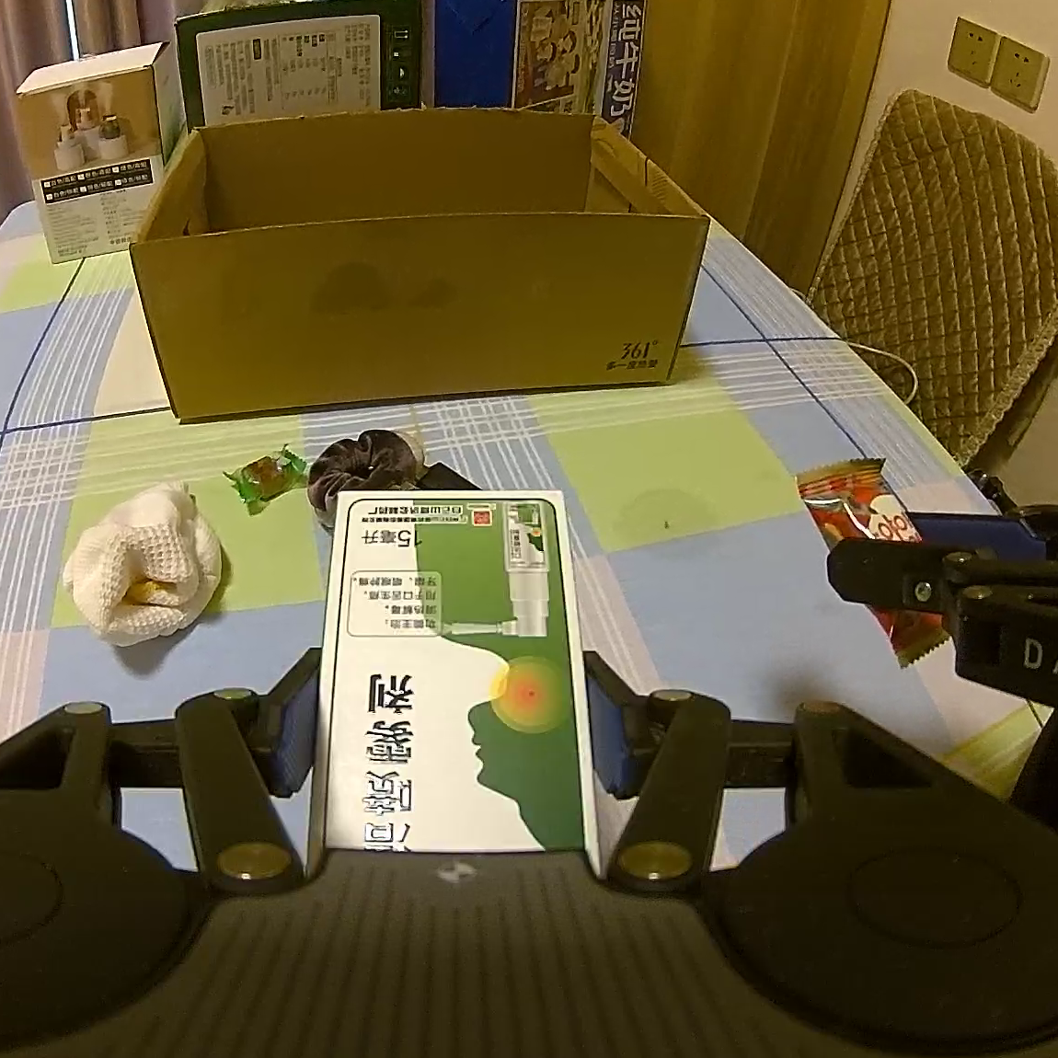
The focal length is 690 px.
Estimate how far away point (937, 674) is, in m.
0.30
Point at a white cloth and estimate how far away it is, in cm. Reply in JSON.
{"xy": [148, 571], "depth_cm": 29.4}
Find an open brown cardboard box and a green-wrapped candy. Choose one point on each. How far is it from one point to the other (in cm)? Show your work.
Open brown cardboard box: pixel (418, 318), depth ~ 39.4 cm
Green-wrapped candy: pixel (265, 477), depth ~ 37.3 cm
Difference across the image ~ 12.6 cm
Depth difference = 39.4 - 37.3 = 2.1 cm
Total distance = sqrt(difference across the image**2 + depth difference**2) = sqrt(12.6**2 + 2.1**2) = 12.8 cm
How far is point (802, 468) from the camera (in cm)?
41.4
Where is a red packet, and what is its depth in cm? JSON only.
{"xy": [856, 526], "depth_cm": 18.4}
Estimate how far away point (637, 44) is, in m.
0.67
